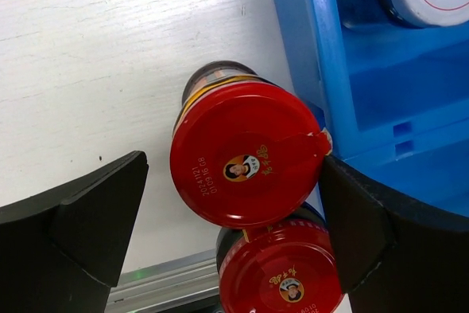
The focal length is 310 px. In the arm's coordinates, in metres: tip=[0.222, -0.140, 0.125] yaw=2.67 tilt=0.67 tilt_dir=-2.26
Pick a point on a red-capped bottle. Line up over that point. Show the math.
Red-capped bottle: at (246, 164)
Spot straight below the gripper: (230, 160)
Gap right in the image: about 0.004 m
Gap up in the image: about 0.005 m
Image right, in the arm's axes = (cos(yaw), sin(yaw)) = (cos(2.67), sin(2.67)) = (-0.891, 0.454)
Image up, in the arm's axes = (-sin(yaw), cos(yaw)) = (-0.454, -0.891)
Move = gap right * image right + gap up * image up = 0.004 * (-0.891, 0.454) + 0.005 * (-0.454, -0.891) = (-0.006, -0.003) m
Goal = tip + move = (0.222, -0.140) + (-0.006, -0.003) = (0.216, -0.143) m
Distance to move = sqrt((-0.006)^2 + (-0.003)^2) = 0.007 m
Already lined up (within 0.02 m)? 0.007 < 0.02, so yes
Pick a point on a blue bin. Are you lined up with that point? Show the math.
Blue bin: at (299, 27)
Spot straight below the gripper: (230, 160)
Gap right in the image: about 0.047 m
Gap up in the image: about 0.063 m
Image right, in the arm's axes = (cos(yaw), sin(yaw)) = (cos(2.67), sin(2.67)) = (-0.891, 0.454)
Image up, in the arm's axes = (-sin(yaw), cos(yaw)) = (-0.454, -0.891)
Move = gap right * image right + gap up * image up = 0.047 * (-0.891, 0.454) + 0.063 * (-0.454, -0.891) = (-0.070, -0.035) m
Goal = tip + move = (0.222, -0.140) + (-0.070, -0.035) = (0.152, -0.175) m
Distance to move = sqrt((-0.070)^2 + (-0.035)^2) = 0.078 m
Lined up (within 0.02 m)? 0.078 >= 0.02, so no
